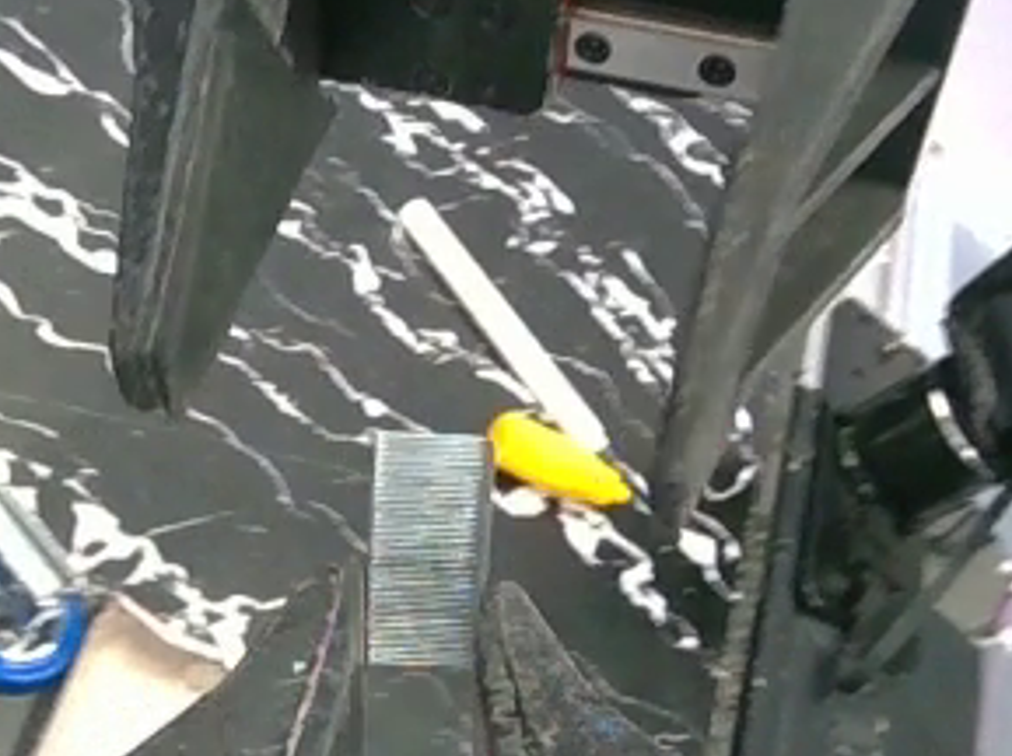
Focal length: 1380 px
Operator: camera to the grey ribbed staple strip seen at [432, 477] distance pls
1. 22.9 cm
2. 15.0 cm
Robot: 2
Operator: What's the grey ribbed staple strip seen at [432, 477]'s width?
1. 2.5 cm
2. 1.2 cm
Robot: 2
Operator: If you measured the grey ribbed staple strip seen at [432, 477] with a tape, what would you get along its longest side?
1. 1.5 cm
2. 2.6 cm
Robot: 2
